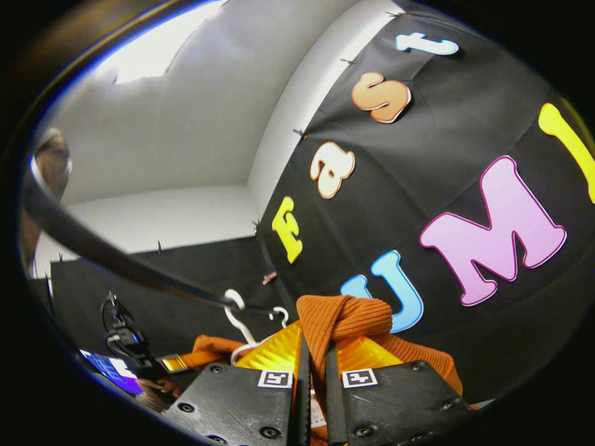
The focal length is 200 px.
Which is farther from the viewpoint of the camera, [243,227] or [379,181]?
[243,227]

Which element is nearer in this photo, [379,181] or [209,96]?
[379,181]

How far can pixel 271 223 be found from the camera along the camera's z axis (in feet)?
3.842

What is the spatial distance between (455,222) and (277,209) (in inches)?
34.95

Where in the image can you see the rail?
(103,254)

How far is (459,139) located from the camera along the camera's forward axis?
318 millimetres

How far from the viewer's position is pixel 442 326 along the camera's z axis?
367mm

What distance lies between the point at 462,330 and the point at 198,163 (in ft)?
8.711

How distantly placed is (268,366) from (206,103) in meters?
2.230

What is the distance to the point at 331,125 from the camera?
70.2cm

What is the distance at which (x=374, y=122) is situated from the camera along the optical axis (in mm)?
531

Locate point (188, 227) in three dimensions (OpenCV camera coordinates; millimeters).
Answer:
(-1164, 49, 1884)

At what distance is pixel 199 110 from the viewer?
1.517 m

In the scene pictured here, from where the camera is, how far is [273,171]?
6.339 ft

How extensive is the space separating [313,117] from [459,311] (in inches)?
39.48

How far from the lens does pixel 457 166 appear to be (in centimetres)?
34.1

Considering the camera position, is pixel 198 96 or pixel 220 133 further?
pixel 220 133

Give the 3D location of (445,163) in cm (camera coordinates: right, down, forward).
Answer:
(36.2, -17.2, 36.9)
